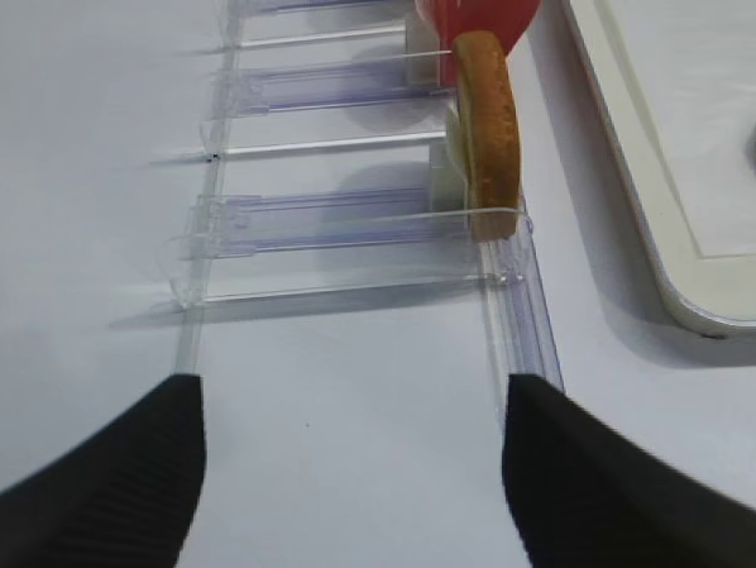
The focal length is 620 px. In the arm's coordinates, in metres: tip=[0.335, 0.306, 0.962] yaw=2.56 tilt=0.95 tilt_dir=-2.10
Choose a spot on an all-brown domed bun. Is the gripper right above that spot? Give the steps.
All-brown domed bun: pixel (491, 127)
Spot straight below the gripper: (382, 554)
Offset right in the image ≈ 0.052 m
Offset up in the image ≈ 0.148 m
Image right, in the arm's axes = (cos(yaw), sin(yaw)) = (cos(2.56), sin(2.56)) = (-0.836, 0.549)
Image up, in the arm's axes = (-sin(yaw), cos(yaw)) = (-0.549, -0.836)
Move = offset right × image right + offset up × image up = 0.052 × (-0.836, 0.549) + 0.148 × (-0.549, -0.836) = (-0.125, -0.095) m
New position = tip + move = (0.335, 0.306) + (-0.125, -0.095) = (0.210, 0.211) m
Distance to move = √((-0.125)² + (-0.095)²) = 0.157 m
Lined up (within 0.02 m)? 0.157 ≥ 0.02, so no
